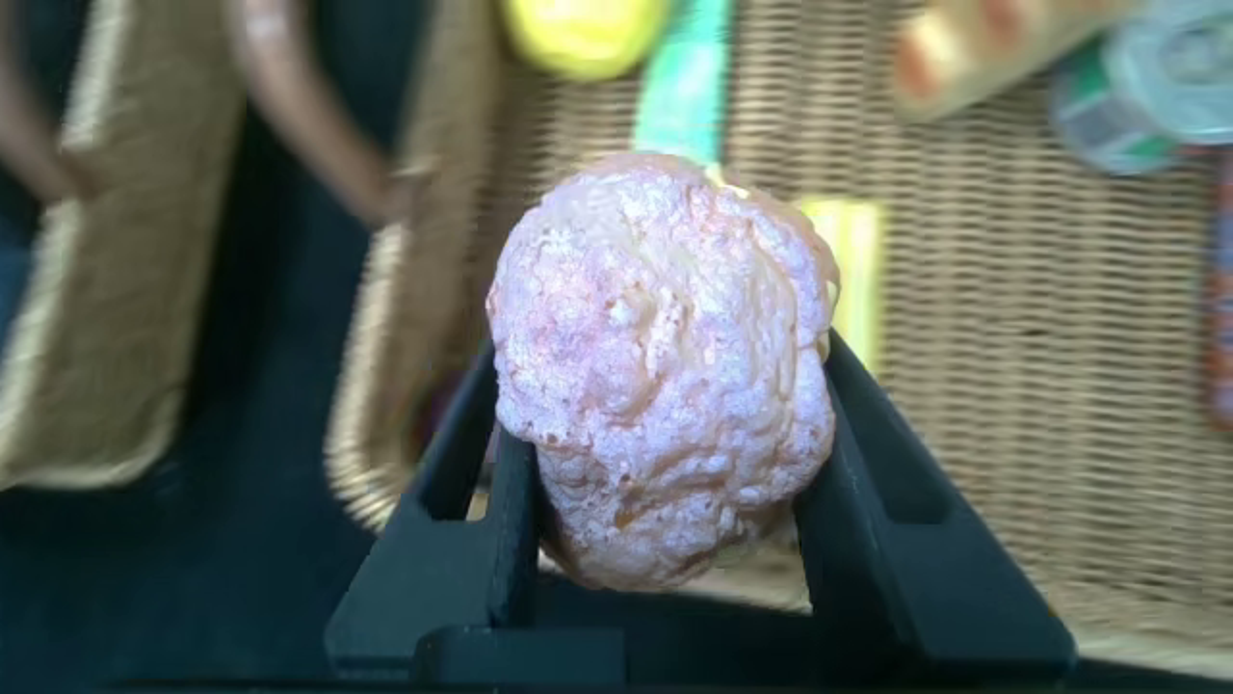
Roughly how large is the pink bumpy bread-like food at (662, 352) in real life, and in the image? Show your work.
Physical size ≈ 6.4 cm
Endpoints: (662, 157), (662, 588)
Size in the image = 588 - 157 = 431 px
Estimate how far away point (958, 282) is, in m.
0.247
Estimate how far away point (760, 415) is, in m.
0.079
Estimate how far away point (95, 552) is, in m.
0.236
